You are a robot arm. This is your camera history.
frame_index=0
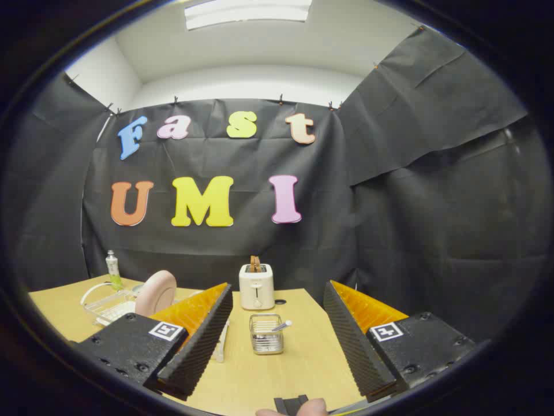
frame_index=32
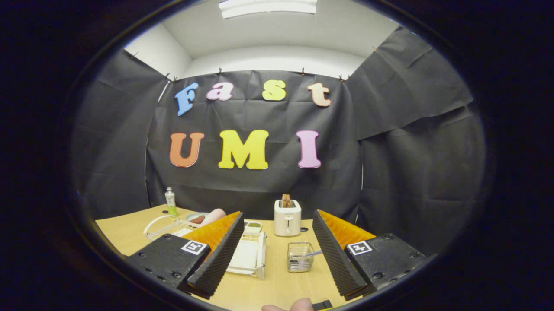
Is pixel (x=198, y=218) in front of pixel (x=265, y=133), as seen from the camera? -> Yes.
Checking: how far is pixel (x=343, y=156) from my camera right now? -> Around 96.4cm.
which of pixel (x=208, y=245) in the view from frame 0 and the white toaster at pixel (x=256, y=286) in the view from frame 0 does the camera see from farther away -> Pixel (x=208, y=245) in the view from frame 0.
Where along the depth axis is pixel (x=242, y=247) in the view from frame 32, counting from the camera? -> Around 40.2cm.
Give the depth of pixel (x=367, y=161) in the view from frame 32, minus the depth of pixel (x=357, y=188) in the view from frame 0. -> -14.9cm.
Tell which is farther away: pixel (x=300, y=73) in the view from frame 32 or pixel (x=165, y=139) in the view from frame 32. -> Pixel (x=300, y=73) in the view from frame 32.
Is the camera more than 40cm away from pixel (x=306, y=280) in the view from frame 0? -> Yes.
